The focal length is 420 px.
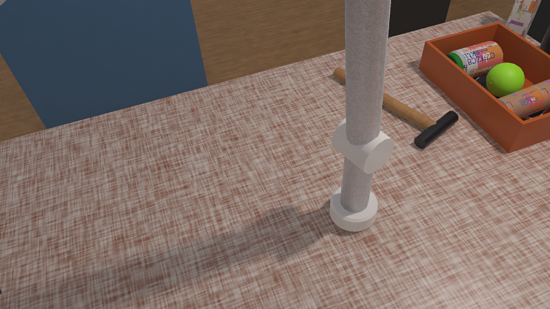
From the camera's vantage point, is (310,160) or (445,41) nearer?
(310,160)

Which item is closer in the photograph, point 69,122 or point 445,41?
point 445,41

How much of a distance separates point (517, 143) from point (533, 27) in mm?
634

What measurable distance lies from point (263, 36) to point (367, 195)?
75.03 inches

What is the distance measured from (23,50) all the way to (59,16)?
20.4 centimetres

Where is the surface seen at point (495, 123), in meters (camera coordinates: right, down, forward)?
(0.426, -0.060, 0.813)

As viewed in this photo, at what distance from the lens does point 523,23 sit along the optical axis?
987 millimetres

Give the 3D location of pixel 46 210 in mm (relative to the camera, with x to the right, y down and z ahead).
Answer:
(-415, 102, 767)

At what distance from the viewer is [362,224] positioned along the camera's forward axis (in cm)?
68.6

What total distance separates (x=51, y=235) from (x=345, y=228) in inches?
19.90

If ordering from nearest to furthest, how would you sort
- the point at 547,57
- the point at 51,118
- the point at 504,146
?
1. the point at 504,146
2. the point at 547,57
3. the point at 51,118

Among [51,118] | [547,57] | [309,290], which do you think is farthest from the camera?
[51,118]

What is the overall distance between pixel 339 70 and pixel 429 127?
0.822ft

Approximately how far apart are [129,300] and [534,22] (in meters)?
1.283

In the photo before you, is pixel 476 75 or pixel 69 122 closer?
pixel 476 75

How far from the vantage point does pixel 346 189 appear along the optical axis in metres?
0.658

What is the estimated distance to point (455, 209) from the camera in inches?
28.50

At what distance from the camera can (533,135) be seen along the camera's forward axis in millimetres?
791

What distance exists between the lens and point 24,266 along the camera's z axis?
69.1 centimetres

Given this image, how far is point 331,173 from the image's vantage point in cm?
79.4

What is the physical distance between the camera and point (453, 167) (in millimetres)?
789

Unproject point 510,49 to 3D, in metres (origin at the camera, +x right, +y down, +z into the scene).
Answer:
(0.542, -0.241, 0.970)

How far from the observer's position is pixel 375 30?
434mm
